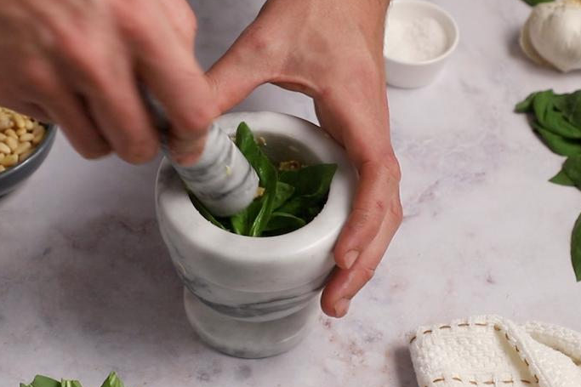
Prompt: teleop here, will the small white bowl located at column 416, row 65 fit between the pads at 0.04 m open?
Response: no

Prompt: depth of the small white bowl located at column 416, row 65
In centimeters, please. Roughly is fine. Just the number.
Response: 94

